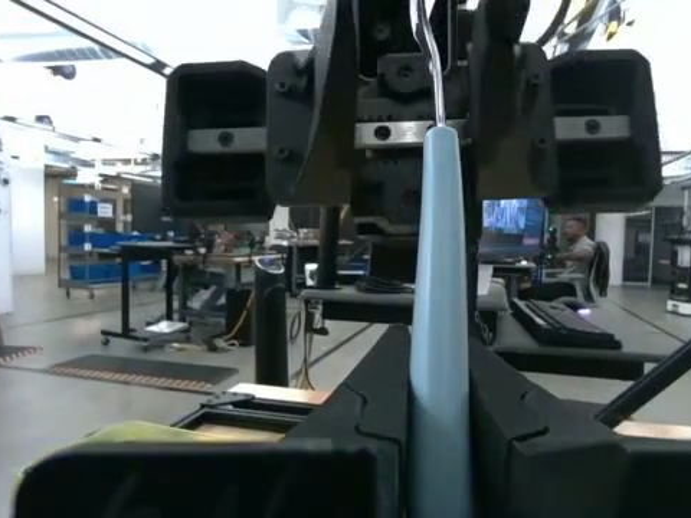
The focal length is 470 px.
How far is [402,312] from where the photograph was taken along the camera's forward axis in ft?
3.27

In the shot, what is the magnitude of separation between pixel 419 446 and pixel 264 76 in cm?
16.1

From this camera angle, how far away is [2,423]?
9.017ft

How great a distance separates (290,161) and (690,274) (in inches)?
223.85

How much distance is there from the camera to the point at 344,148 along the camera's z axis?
0.14 m

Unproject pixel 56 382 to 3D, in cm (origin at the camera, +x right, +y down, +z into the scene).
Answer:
(-204.8, 87.8, 345.3)

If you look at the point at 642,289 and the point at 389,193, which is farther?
the point at 642,289

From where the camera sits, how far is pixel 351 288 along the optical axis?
109.6cm

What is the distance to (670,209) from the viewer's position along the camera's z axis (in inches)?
183.97

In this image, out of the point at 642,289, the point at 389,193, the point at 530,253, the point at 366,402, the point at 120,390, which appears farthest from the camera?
the point at 642,289

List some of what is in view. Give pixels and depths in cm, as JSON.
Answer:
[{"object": "spoon", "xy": [436, 288], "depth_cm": 9.2}]

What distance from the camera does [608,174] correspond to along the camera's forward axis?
0.18 m

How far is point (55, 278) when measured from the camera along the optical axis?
18.554 feet

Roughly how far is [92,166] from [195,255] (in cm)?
191.9

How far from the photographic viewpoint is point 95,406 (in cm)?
302.6

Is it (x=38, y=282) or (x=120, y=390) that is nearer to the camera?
(x=120, y=390)

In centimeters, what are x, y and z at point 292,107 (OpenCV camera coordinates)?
(-1.9, -5.5, 17.1)

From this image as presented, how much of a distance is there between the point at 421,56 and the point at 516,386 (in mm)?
165
